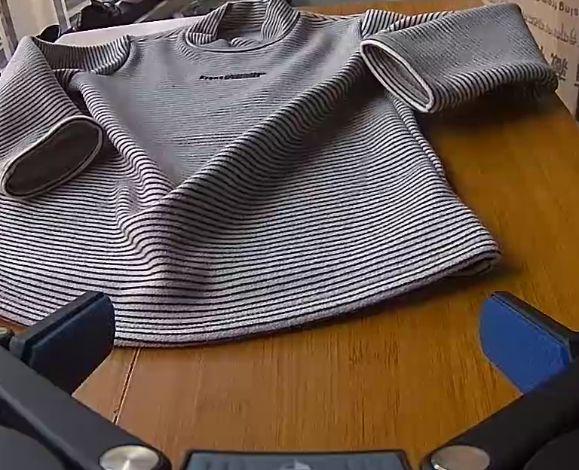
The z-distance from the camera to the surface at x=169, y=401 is 22.7 centimeters.
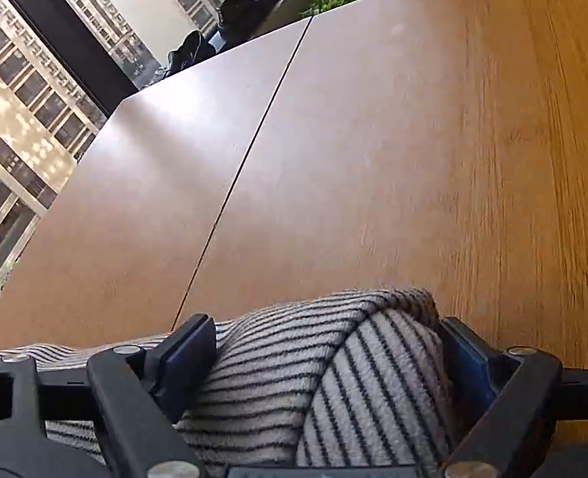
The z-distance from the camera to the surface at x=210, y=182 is 32.2 centimeters.
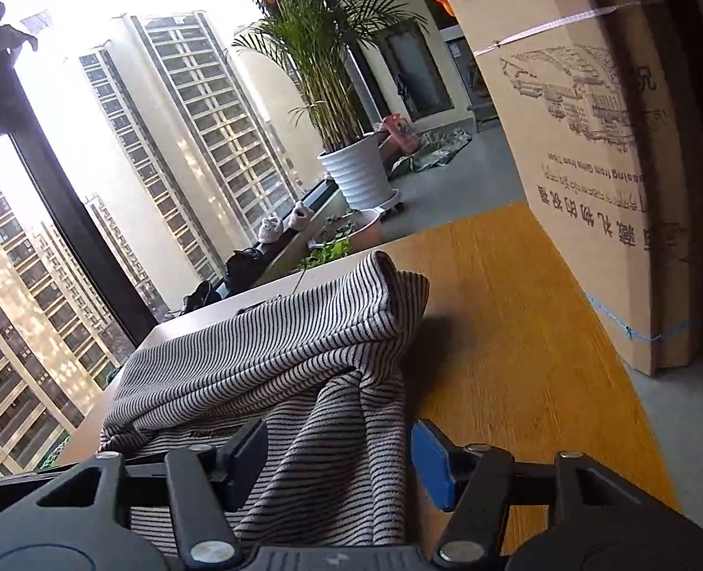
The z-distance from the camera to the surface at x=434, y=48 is 341.6 centimeters.
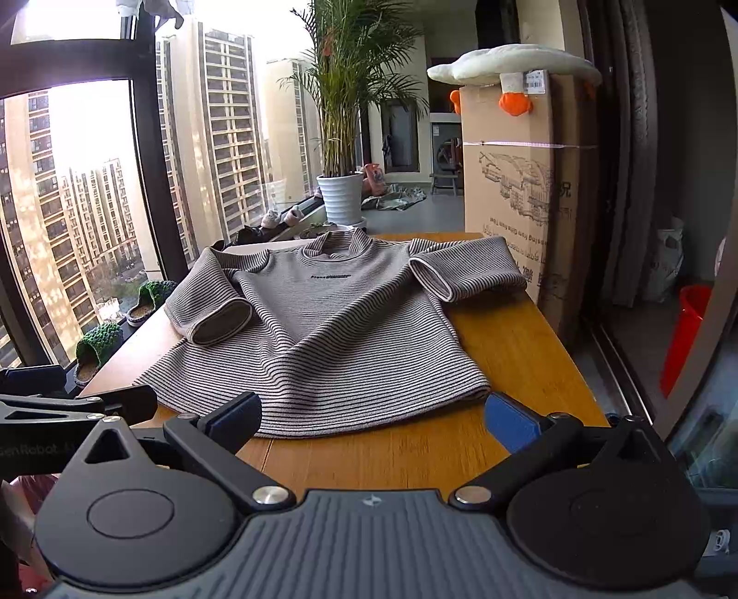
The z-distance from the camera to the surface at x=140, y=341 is 38.0 centimeters.
